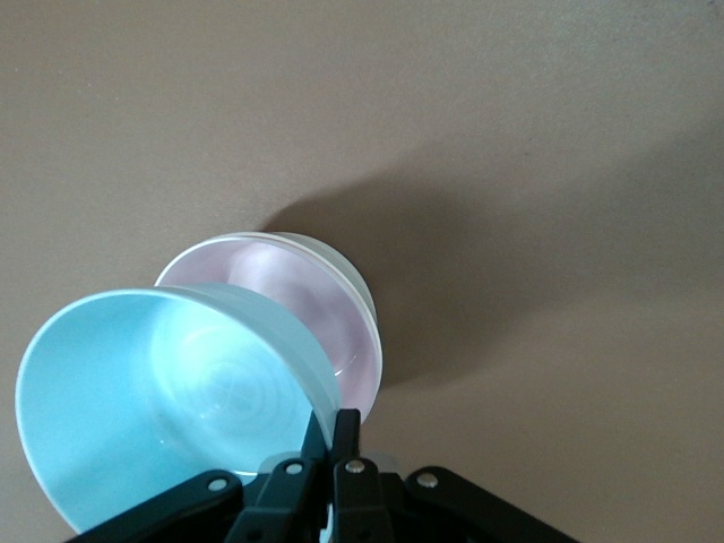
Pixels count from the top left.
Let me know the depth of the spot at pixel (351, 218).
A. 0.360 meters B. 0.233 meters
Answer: B
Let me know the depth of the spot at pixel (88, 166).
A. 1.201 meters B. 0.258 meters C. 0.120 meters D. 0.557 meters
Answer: B
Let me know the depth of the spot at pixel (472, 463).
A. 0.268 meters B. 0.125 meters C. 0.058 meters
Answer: A
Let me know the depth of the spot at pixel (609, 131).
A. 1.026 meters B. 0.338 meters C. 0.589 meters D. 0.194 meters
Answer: D
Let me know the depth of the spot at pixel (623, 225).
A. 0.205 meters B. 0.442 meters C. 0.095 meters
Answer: A
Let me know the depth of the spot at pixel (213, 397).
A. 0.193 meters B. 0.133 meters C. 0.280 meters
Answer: A
